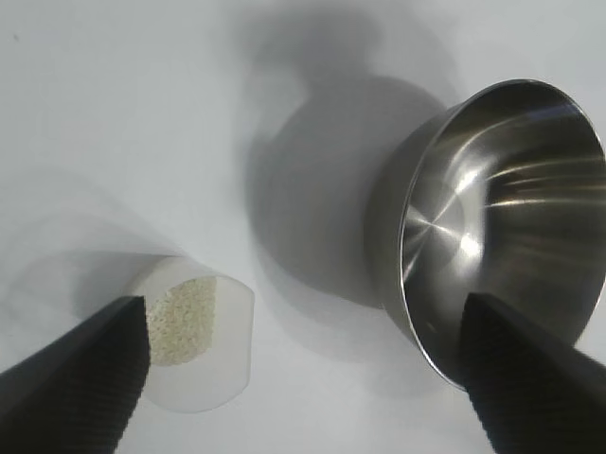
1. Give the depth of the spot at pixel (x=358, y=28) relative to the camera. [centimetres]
approximately 35.6 centimetres
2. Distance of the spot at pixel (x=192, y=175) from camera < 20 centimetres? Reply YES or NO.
NO
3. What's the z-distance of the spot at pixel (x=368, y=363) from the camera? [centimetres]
approximately 39.9 centimetres
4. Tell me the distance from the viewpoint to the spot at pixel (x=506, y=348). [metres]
approximately 0.099 metres
